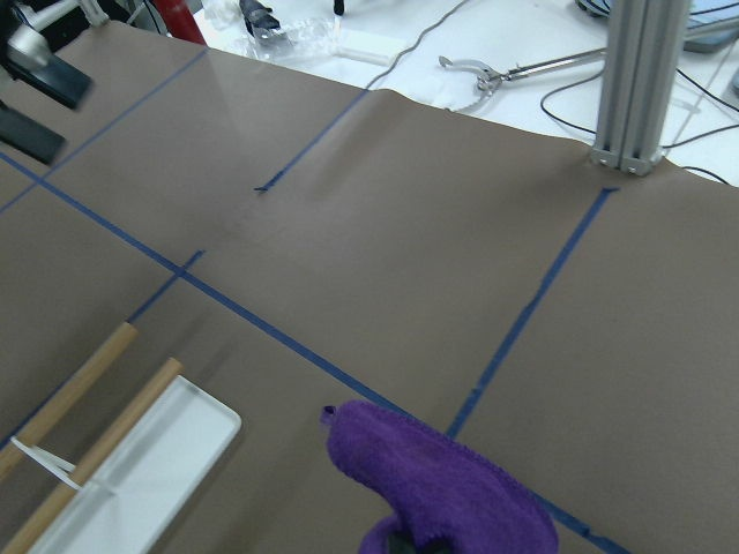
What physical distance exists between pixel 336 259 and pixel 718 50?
72.4 cm

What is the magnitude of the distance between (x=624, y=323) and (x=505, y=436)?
0.159m

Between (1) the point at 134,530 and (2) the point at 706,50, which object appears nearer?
(1) the point at 134,530

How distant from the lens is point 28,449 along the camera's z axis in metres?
0.416

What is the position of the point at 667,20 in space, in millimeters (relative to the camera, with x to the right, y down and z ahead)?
(258, -222, 463)

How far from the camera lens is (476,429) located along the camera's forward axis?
0.475 meters

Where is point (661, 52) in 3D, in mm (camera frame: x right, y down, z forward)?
(264, -203, 484)

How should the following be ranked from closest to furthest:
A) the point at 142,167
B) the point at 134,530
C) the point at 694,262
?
the point at 134,530 < the point at 694,262 < the point at 142,167

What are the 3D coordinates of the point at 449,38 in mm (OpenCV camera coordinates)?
(156, -468, 1056)

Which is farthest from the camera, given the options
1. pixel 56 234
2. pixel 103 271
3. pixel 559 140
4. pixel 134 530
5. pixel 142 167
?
pixel 142 167

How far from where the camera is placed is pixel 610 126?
1.892 ft

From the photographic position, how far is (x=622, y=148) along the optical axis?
587 millimetres

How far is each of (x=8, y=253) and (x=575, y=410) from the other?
2.644 feet

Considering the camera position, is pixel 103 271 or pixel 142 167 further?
pixel 142 167

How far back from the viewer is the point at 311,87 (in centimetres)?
87.4

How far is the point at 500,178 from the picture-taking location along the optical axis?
2.145 ft

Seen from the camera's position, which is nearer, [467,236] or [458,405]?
[458,405]

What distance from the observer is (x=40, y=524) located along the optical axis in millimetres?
408

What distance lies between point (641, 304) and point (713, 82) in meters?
0.520

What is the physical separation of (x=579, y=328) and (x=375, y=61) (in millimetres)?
758

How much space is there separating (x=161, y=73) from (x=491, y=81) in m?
0.625

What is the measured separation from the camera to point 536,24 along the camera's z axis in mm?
1016

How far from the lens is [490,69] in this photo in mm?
937
